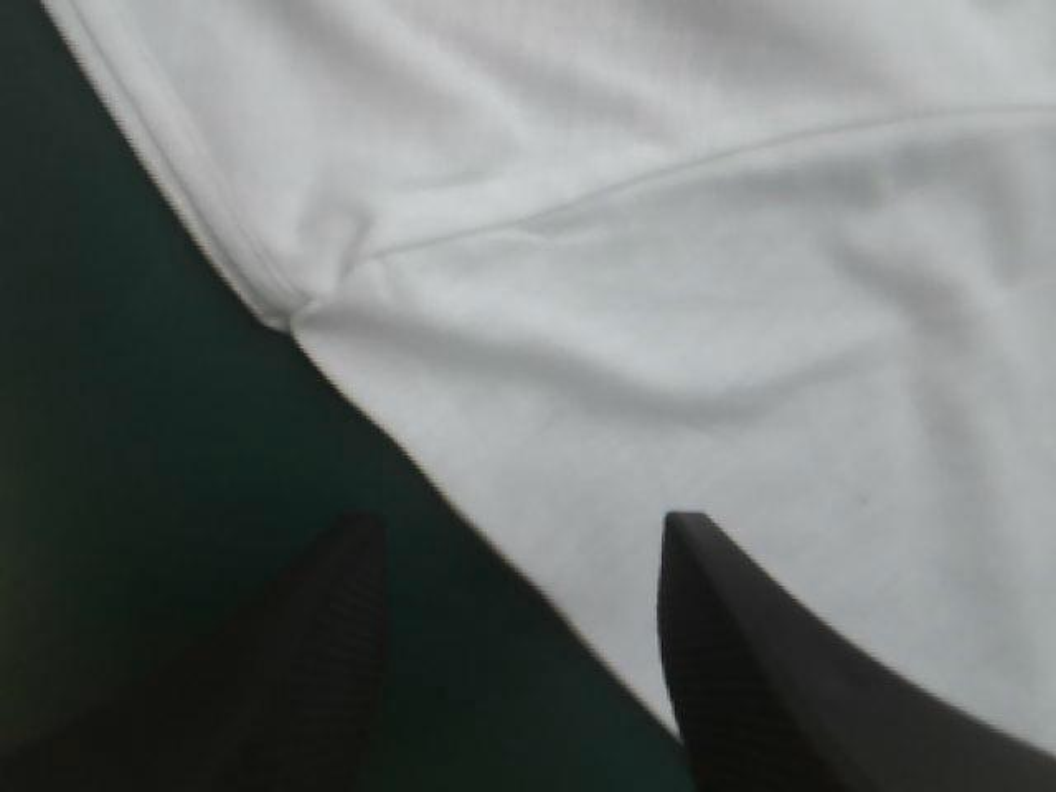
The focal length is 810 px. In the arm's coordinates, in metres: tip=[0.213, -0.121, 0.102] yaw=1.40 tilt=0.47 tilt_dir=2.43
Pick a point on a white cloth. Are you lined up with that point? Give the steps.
White cloth: at (842, 273)
Where the gripper would land: (488, 535)
Offset right in the picture ≈ 0.077 m
Offset up in the picture ≈ 0.049 m
Picture right, in the arm's axes = (cos(yaw), sin(yaw)) = (cos(1.40), sin(1.40)) = (0.170, 0.985)
Picture up, in the arm's axes = (-sin(yaw), cos(yaw)) = (-0.985, 0.170)
Move = offset right × picture right + offset up × picture up = 0.077 × (0.170, 0.985) + 0.049 × (-0.985, 0.170) = (-0.035, 0.084) m
New position = tip + move = (0.213, -0.121) + (-0.035, 0.084) = (0.178, -0.037) m
Distance to move = √((-0.035)² + 0.084²) = 0.091 m
Lined up (within 0.02 m)? 0.091 ≥ 0.02, so no
